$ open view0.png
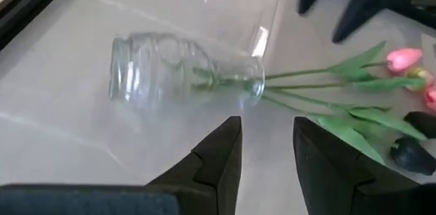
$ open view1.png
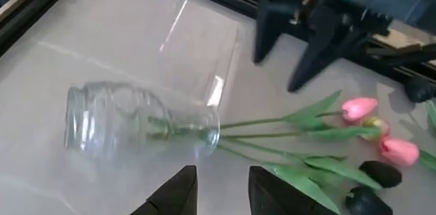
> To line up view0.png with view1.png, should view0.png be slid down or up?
down
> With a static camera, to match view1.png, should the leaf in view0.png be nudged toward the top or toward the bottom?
toward the bottom
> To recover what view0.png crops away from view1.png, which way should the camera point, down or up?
up
